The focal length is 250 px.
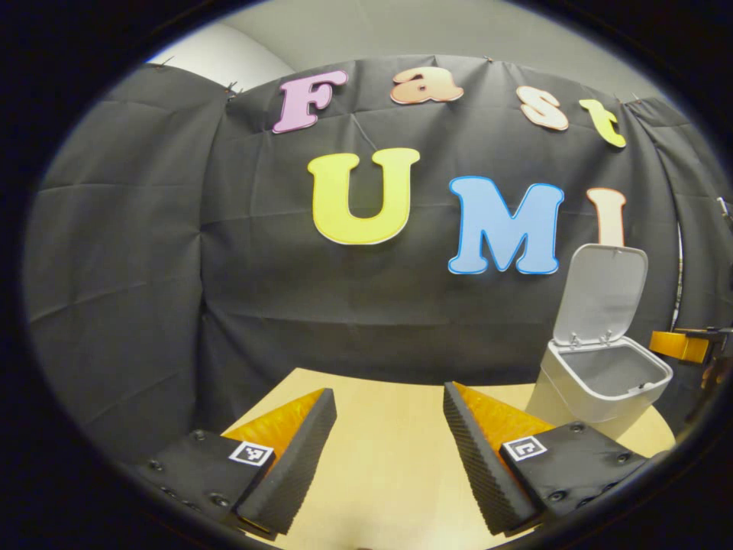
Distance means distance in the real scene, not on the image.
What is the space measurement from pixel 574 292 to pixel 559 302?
440 mm

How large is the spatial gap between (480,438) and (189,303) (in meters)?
1.053

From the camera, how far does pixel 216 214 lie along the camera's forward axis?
865mm

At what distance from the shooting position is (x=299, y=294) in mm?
835

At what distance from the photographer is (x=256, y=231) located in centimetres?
83.5

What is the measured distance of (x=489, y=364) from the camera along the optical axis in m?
0.726

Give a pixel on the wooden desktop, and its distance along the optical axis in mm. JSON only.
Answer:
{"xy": [385, 451], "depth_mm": 423}

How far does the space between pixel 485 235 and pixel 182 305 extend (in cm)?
112.7

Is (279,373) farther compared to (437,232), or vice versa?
(279,373)

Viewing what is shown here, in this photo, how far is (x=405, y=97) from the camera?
0.659 metres

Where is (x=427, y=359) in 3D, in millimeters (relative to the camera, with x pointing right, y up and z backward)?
(208, -330, -776)

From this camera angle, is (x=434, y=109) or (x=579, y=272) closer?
(x=579, y=272)

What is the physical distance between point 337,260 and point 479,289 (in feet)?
1.526

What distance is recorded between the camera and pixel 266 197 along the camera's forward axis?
0.813 meters

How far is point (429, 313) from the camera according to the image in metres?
0.752

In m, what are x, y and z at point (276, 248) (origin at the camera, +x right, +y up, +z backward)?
(-0.324, 0.107, -0.827)

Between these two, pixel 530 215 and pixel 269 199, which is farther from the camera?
pixel 269 199

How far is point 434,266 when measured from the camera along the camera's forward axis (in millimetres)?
728
